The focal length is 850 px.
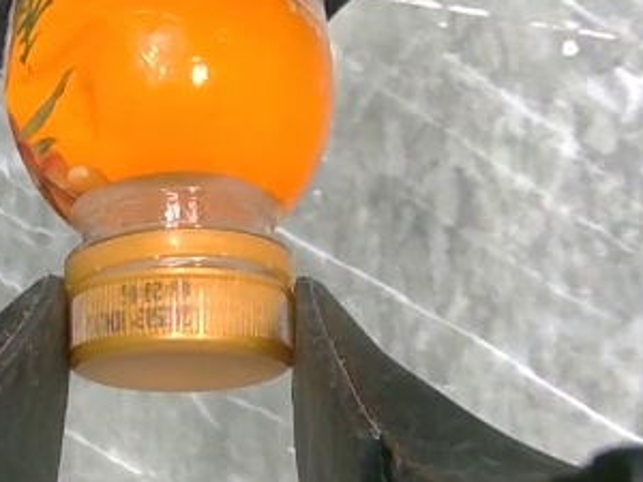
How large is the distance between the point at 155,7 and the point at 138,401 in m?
0.263

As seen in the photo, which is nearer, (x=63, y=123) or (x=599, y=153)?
(x=63, y=123)

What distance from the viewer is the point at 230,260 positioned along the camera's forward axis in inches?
5.30

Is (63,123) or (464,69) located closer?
(63,123)

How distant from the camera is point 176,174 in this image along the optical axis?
14.0 cm

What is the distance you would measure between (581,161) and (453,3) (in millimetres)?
95

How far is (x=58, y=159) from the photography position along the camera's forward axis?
5.68 inches

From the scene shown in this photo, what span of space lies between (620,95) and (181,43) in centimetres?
31.9

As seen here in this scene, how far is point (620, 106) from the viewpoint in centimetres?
41.1

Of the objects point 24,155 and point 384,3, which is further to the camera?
point 384,3

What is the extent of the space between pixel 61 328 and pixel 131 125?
1.41 inches

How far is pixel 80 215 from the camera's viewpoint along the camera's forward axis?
0.478 feet

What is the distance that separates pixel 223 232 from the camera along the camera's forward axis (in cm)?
13.6

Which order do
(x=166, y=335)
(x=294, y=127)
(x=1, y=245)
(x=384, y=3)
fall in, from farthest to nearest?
(x=384, y=3) → (x=1, y=245) → (x=294, y=127) → (x=166, y=335)

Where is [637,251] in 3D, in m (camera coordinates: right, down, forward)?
(0.146, 0.004, 0.418)

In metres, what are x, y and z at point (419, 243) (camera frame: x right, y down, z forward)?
(0.043, 0.000, 0.394)

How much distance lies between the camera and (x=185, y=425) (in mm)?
377

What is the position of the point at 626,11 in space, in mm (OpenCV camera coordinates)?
(141, -108, 409)

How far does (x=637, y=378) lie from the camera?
1.384 feet

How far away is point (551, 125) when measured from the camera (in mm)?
404

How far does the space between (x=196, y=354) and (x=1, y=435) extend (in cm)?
5.5

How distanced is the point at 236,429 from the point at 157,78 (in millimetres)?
268

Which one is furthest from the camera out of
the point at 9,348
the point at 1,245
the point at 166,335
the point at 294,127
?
the point at 1,245
